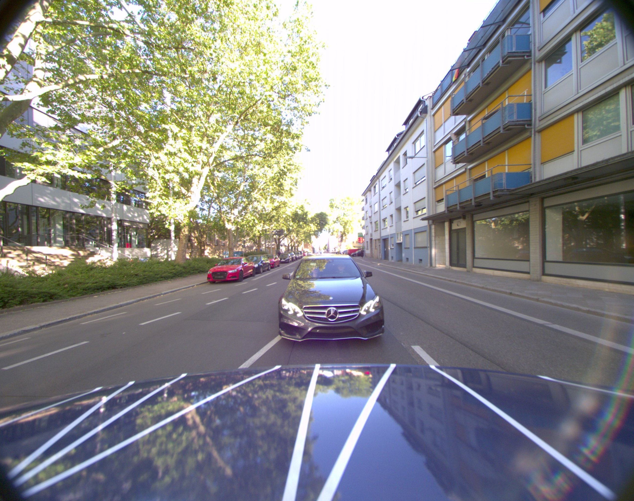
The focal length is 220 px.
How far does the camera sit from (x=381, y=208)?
32.2 metres

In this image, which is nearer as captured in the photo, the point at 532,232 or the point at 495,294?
the point at 495,294

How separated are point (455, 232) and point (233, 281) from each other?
14.0m

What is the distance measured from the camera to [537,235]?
8.92 metres

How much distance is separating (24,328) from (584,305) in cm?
1436

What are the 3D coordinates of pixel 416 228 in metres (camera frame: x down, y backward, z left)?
(-2.21, -20.29, -8.92)

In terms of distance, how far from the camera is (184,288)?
11.3 meters

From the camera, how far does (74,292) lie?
26.4ft

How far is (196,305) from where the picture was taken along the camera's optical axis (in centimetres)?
753

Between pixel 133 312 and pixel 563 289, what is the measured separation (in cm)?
1467

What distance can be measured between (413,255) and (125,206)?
1217 inches

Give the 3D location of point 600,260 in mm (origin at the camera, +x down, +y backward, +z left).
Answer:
(441, -12739, -16140)

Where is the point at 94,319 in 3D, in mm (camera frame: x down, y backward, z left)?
(1938, -6532, 6558)

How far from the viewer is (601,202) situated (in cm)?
720

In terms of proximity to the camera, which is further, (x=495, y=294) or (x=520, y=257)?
(x=520, y=257)

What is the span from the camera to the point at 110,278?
10070mm

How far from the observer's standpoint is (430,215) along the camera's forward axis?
17.4 meters

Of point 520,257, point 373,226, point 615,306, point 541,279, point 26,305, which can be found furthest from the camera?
point 373,226

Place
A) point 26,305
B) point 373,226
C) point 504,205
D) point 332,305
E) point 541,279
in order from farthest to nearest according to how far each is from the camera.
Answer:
1. point 373,226
2. point 504,205
3. point 541,279
4. point 26,305
5. point 332,305

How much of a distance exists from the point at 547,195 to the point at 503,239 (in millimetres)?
4990

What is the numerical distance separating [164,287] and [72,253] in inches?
376

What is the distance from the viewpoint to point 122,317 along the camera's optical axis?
6557mm

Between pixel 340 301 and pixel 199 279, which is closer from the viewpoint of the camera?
pixel 340 301
